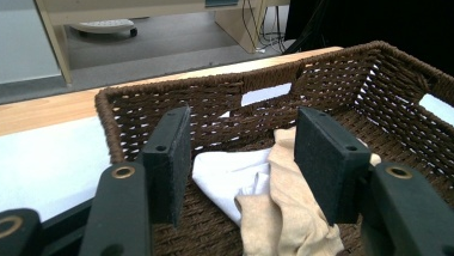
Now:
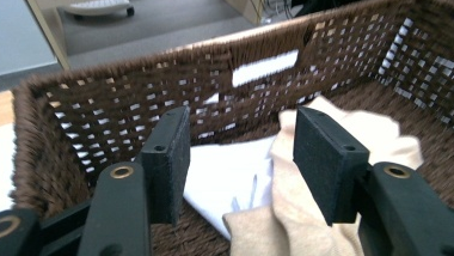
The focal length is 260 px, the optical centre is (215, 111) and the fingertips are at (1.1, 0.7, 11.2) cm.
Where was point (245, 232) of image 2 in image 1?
[251, 208]
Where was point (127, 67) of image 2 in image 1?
[170, 86]
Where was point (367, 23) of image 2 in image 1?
[344, 65]
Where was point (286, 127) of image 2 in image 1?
[279, 141]
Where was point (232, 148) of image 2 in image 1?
[236, 155]
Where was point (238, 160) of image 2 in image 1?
[241, 164]
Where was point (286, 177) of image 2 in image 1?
[280, 175]
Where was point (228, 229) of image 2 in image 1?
[239, 206]
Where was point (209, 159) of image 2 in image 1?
[218, 162]
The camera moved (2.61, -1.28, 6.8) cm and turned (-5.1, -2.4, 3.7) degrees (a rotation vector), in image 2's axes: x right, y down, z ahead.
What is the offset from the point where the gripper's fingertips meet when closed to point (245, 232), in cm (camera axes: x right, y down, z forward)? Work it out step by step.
Same point in image 1: (251, 208)
Lens distortion: small
With the camera's turn undone = (251, 208) rotated by (5.1, 2.4, -3.7) degrees = (266, 180)
Shift in y = 180 − 232 = -52 px
Pixels from centre = 180 − 111 = 69 px
Depth = (focal length × move down − pixels from centre × move ahead) / shift = (260 × (-1.28) − 69 × 6.8) / (-52) = (-332.8 − 469.2) / (-52) = -802 / (-52) = 15.4 cm
Right of the camera = (x − centre x) × depth / focal length = (245 − 215) × 15.4 / 260 = 1.8 cm
Down from the camera = (y − centre y) × depth / focal length = (232 − 111) × 15.4 / 260 = 7.2 cm
Offset = (right, down, depth) − fingertips = (1.8, 7.2, 15.4) − (1.1, 0.7, 11.2) = (0.7, 6.5, 4.2) cm
Would closing now pinch that exact spot? no
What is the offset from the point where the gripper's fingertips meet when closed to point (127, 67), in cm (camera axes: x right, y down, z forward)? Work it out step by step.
Same point in image 1: (170, 86)
Lens distortion: small
With the camera's turn undone = (170, 86) rotated by (5.1, 2.4, -3.7) degrees = (178, 65)
Shift in x = 178 − 127 = 51 px
Pixels from centre = 178 − 215 = -37 px
Depth = (focal length × move right − pixels from centre × move ahead) / shift = (260 × 2.61 − (-37) × 6.8) / 51 = (678.6 − (-251.6)) / 51 = 930.2 / 51 = 18.2 cm
Right of the camera = (x − centre x) × depth / focal length = (127 − 215) × 18.2 / 260 = -6.2 cm
Down from the camera = (y − centre y) × depth / focal length = (67 − 111) × 18.2 / 260 = -3.1 cm
Offset = (right, down, depth) − fingertips = (-6.2, -3.1, 18.2) − (1.1, 0.7, 11.2) = (-7.3, -3.8, 7.0) cm
Would closing now pinch that exact spot? no
